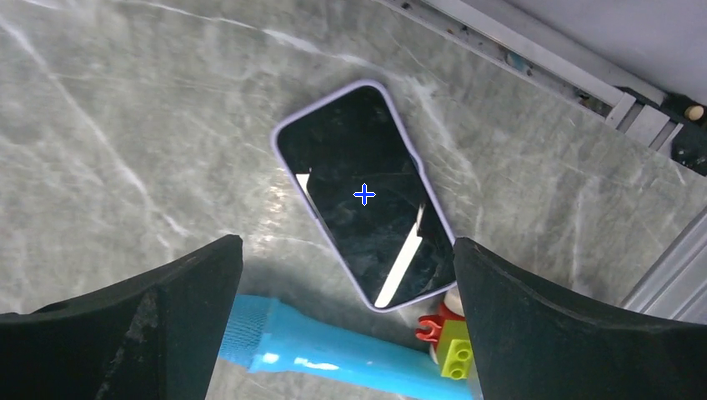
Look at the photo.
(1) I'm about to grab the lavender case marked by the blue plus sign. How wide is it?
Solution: ~0.076 m
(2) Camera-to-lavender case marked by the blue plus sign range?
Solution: ~0.228 m
